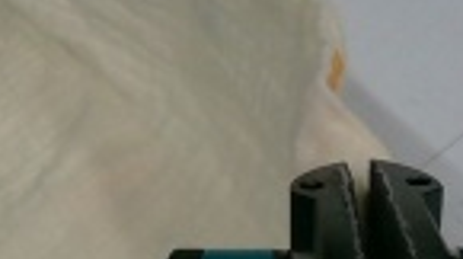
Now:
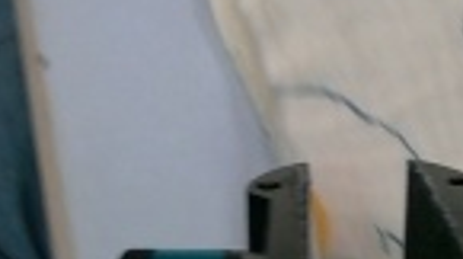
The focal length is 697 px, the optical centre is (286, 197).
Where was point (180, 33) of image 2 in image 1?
out of view
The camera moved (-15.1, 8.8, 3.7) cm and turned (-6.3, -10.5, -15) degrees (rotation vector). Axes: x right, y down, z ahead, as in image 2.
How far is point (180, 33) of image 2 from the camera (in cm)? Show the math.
Same point in image 1: out of view, so can't triangulate
Depth ≈ 19.2 cm
